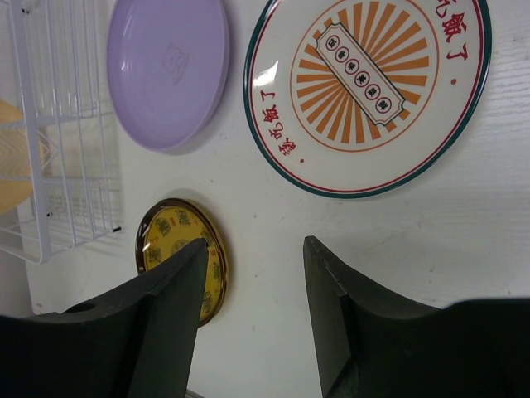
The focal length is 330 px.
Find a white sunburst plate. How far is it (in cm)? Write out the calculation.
Position in the image: (361, 89)
Endpoints: (244, 99), (479, 99)
Size in pixels = 479 - 244 = 235 px
Actual size ≈ 17.4 cm
Depth = focal length · actual size / size in pixels = 330 · 17.4 / 235 = 24.4 cm
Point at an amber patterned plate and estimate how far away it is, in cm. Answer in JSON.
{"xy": [174, 221], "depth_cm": 38.6}
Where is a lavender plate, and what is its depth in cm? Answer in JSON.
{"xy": [168, 49], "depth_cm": 36.7}
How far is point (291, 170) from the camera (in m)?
0.269
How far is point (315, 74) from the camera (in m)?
0.257
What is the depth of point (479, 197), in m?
0.216
